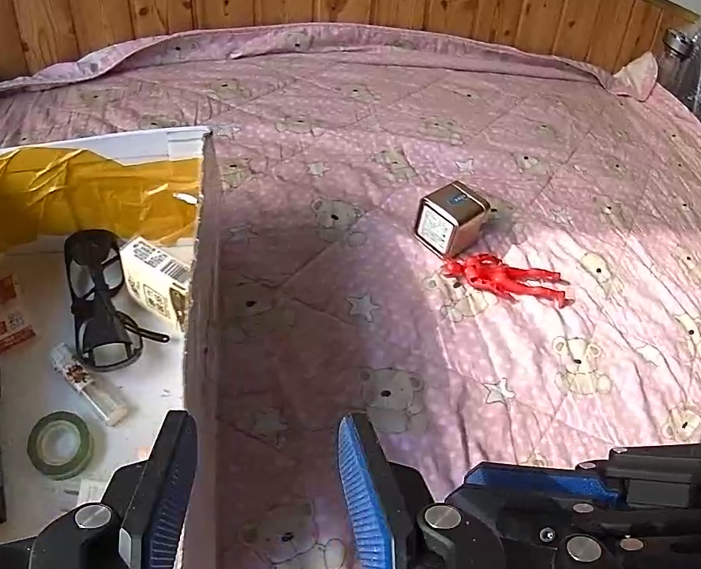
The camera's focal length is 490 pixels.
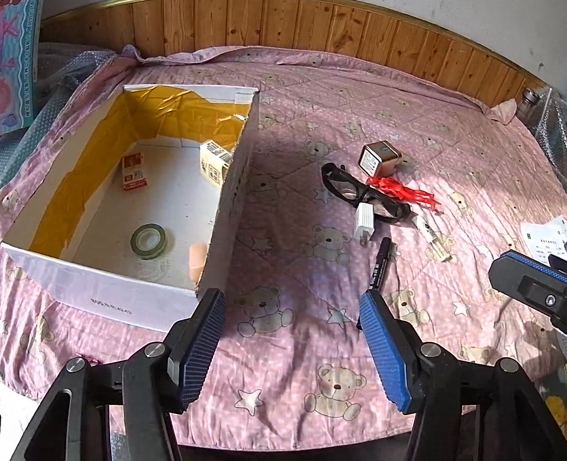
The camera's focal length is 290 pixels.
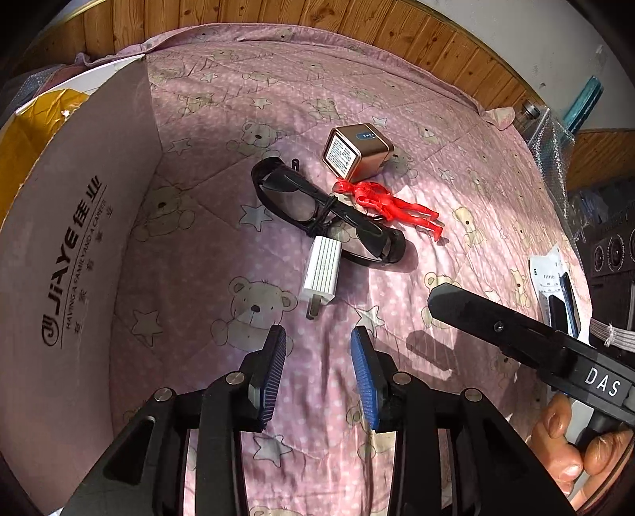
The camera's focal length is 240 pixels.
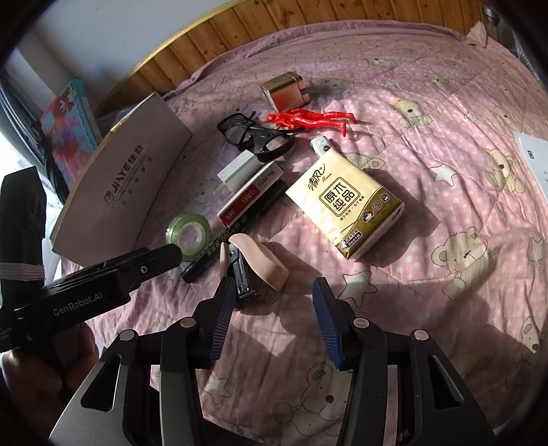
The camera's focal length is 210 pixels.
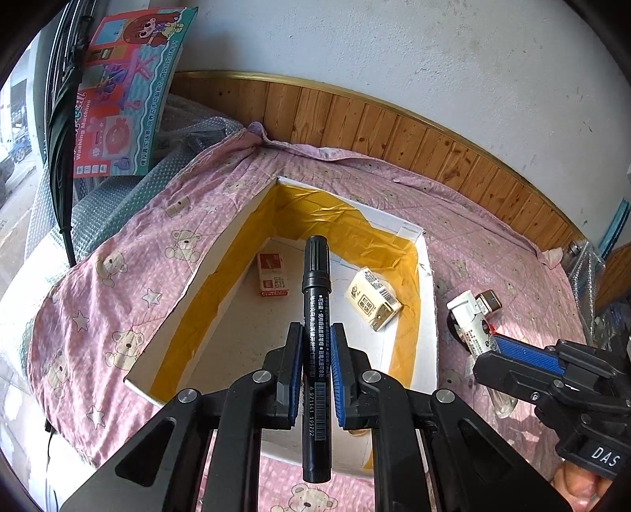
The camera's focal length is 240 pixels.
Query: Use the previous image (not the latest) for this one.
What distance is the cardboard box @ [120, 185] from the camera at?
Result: approx. 248 millimetres
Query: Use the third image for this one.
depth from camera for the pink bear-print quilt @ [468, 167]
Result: approx. 341 millimetres
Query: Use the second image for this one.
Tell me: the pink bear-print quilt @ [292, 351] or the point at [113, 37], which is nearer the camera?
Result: the pink bear-print quilt @ [292, 351]
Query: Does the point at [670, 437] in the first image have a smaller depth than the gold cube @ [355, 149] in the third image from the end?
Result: no
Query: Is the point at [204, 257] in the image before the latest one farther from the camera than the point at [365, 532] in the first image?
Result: yes
